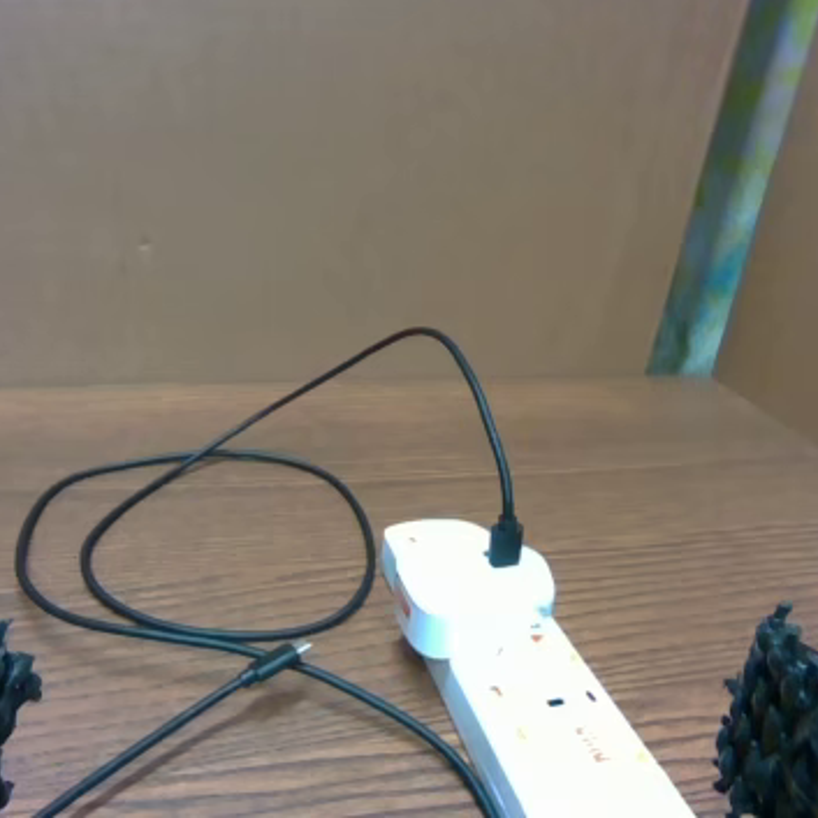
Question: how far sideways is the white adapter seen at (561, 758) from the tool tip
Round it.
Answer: 7 cm to the right or so.

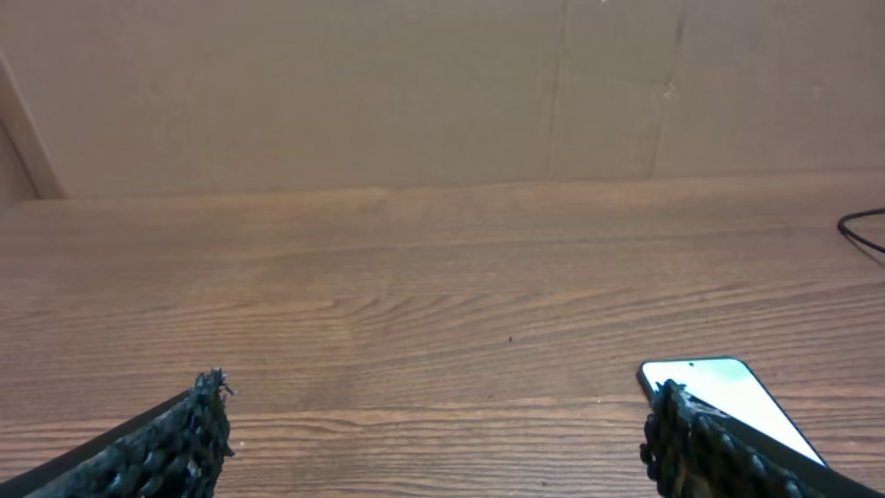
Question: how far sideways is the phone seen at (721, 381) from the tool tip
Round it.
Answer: 19 cm to the right or so.

